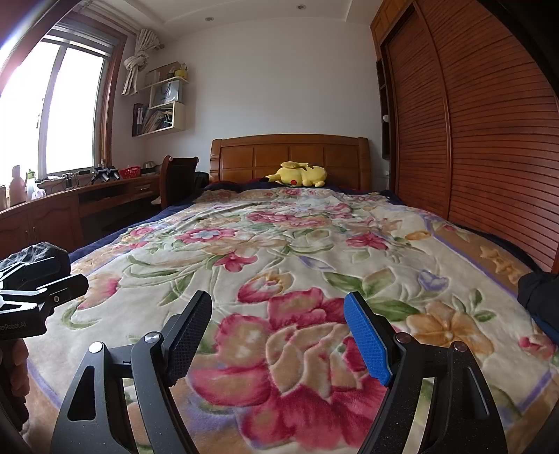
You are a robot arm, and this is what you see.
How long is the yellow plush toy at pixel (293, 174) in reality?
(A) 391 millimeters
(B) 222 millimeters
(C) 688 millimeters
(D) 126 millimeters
A
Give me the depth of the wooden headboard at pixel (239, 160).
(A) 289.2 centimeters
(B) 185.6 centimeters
B
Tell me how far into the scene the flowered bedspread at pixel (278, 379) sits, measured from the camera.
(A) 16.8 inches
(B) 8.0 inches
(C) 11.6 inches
B
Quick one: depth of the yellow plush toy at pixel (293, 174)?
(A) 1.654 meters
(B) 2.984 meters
A
